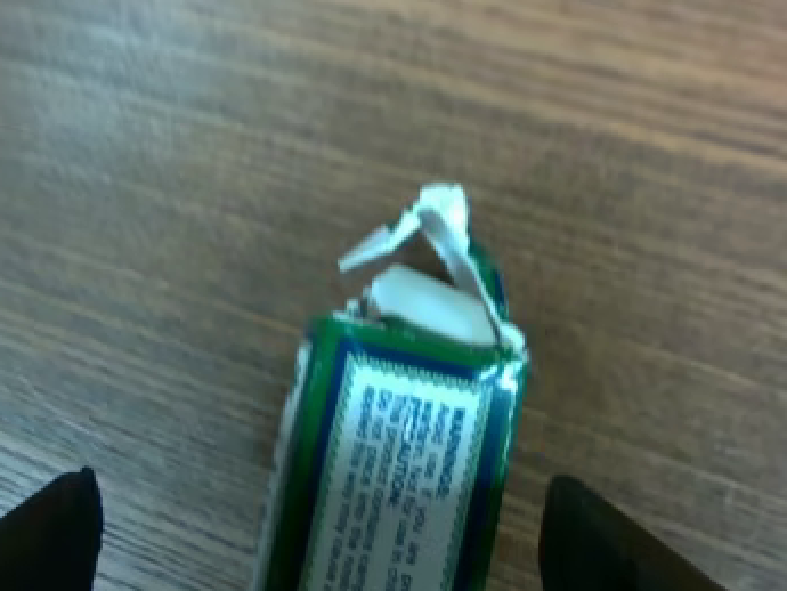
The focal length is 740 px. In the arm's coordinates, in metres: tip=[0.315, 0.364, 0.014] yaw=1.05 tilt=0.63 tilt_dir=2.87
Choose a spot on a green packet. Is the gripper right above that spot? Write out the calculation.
Green packet: pixel (400, 421)
Going straight down, the gripper lands at: (317, 511)
Offset right in the picture ≈ 0.011 m
Offset up in the picture ≈ 0.012 m
Picture right, in the arm's axes = (cos(yaw), sin(yaw)) = (cos(1.05), sin(1.05)) = (0.498, 0.867)
Picture up, in the arm's axes = (-sin(yaw), cos(yaw)) = (-0.867, 0.498)
Move = offset right × picture right + offset up × picture up = 0.011 × (0.498, 0.867) + 0.012 × (-0.867, 0.498) = (-0.005, 0.016) m
New position = tip + move = (0.315, 0.364) + (-0.005, 0.016) = (0.310, 0.380) m
Distance to move = √((-0.005)² + 0.016²) = 0.017 m
Lined up (within 0.02 m)? 0.017 < 0.02, so yes
